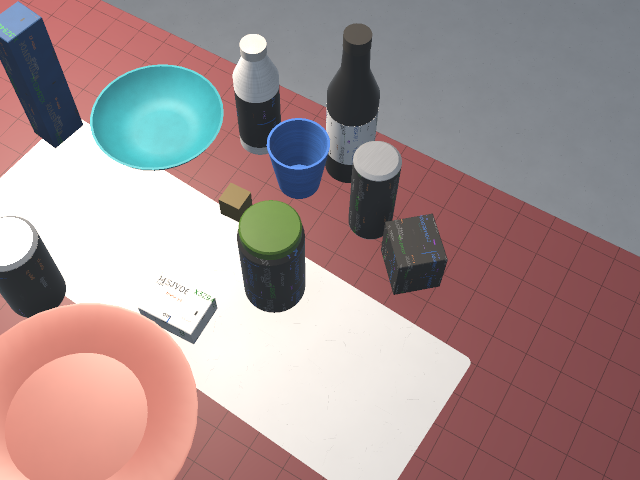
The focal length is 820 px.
Q1. Which is nearer to us in this shot, the can at pixel (27,269) or the cup at pixel (298,151)?
A1. the can

Q2. Say whether the point at (403,41) sits closer to the lens than the box at pixel (413,254) does. Return a boolean.
A2. false

Q3. is the point at (274,228) closer than 200 centimetres to the camera
Return a boolean.
A3. true

Q4. Compare the point at (125,132) with the point at (379,464): which one is closer to the camera?
A4. the point at (379,464)

Q5. Please give distance of the bottle at pixel (256,94) from the cup at pixel (298,151). A rough figure will do. Say it as you would aloud.
A5. ten centimetres

